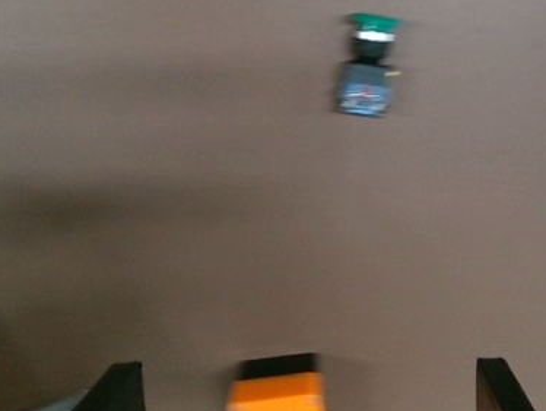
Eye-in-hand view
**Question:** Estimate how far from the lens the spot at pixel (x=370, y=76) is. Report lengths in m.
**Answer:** 0.429

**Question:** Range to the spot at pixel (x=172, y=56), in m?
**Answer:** 0.462

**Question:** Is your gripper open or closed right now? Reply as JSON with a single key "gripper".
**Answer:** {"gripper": "open"}

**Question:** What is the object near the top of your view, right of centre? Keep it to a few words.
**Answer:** A small green-topped device, possibly a switch

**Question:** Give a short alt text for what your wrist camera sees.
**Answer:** Two small objects on a plain brownish surface

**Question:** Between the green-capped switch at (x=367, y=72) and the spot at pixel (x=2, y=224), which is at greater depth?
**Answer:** spot at pixel (x=2, y=224)

